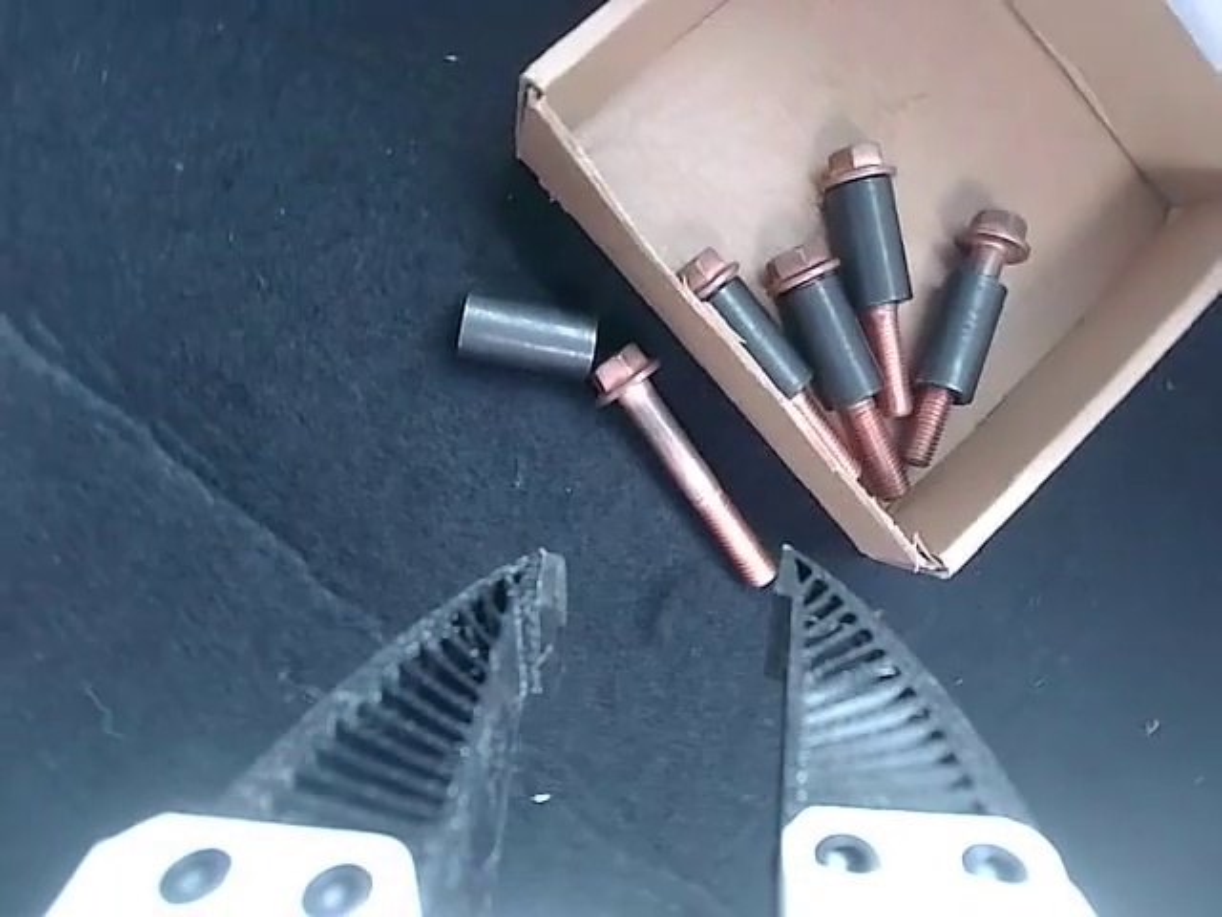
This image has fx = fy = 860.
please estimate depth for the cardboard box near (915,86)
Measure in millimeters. The depth is 252 millimeters.
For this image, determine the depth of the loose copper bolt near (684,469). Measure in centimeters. 23.3 centimeters.
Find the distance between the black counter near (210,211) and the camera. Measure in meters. The depth is 0.221 meters.
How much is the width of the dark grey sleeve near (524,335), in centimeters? 1.7 centimeters wide.
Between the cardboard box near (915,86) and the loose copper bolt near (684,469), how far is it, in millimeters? ~132 millimeters
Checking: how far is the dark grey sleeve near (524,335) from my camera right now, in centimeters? It's 22.0 centimeters away.
